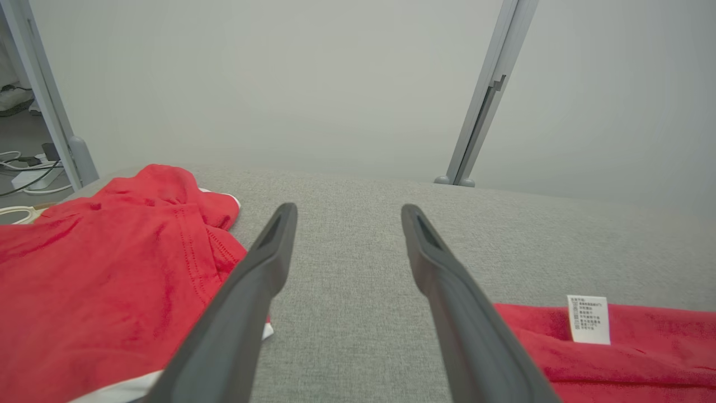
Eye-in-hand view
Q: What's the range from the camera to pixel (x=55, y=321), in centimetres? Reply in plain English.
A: The range from the camera to pixel (x=55, y=321) is 14.7 centimetres.
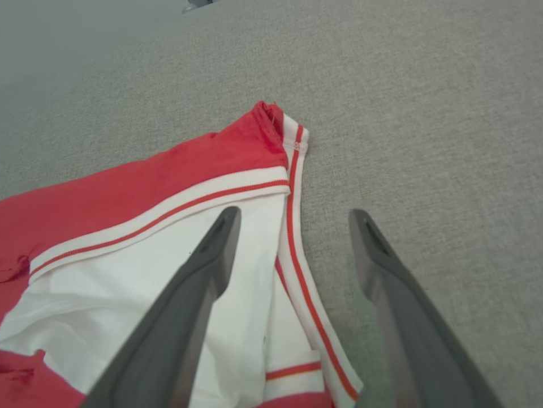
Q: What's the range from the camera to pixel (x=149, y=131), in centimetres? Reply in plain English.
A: The range from the camera to pixel (x=149, y=131) is 22.9 centimetres.
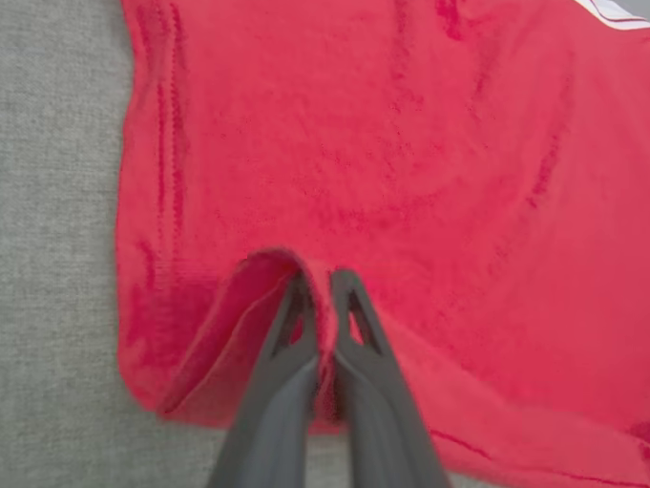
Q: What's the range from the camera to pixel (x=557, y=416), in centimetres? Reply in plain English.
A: The range from the camera to pixel (x=557, y=416) is 19.4 centimetres.
